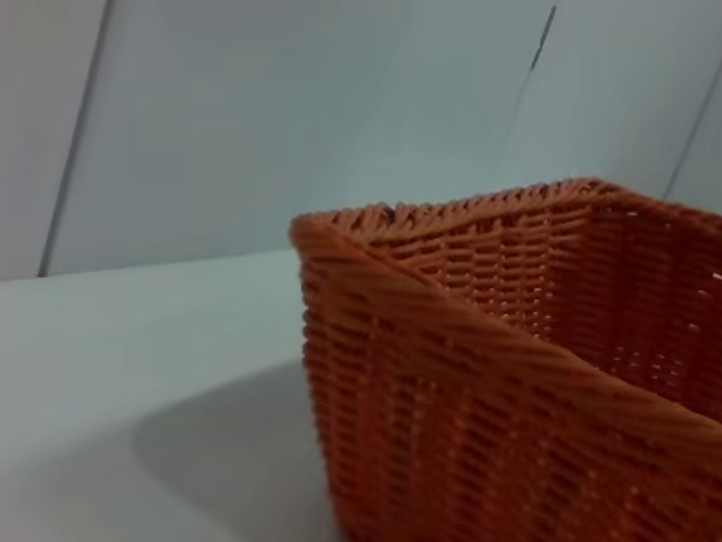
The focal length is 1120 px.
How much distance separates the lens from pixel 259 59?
473mm

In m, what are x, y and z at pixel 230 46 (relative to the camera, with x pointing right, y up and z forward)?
(-0.053, 0.092, 0.456)

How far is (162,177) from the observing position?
462mm

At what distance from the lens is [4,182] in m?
0.40

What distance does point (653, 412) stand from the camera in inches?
9.63

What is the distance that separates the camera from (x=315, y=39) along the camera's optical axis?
49.4 centimetres

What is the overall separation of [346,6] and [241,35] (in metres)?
0.06

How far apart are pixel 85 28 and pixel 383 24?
0.17 metres

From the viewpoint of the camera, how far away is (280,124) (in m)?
0.50

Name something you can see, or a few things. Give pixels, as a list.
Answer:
- orange basket (599, 441)

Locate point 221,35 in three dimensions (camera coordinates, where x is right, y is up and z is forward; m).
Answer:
(-0.056, 0.095, 0.448)

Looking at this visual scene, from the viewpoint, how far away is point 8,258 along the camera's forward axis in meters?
0.42

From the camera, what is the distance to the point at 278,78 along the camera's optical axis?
488 mm

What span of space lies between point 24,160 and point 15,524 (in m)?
0.16
